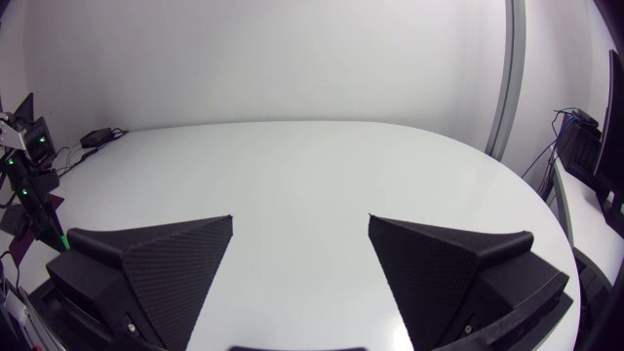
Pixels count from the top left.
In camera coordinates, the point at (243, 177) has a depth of 48.1 centimeters.
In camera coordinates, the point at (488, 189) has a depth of 38.4 centimeters.
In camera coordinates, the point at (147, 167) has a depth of 55.0 centimeters.
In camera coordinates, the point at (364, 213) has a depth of 37.4 centimeters.
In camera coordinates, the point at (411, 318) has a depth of 6.5 centimeters.
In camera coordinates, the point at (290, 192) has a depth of 43.2 centimeters.
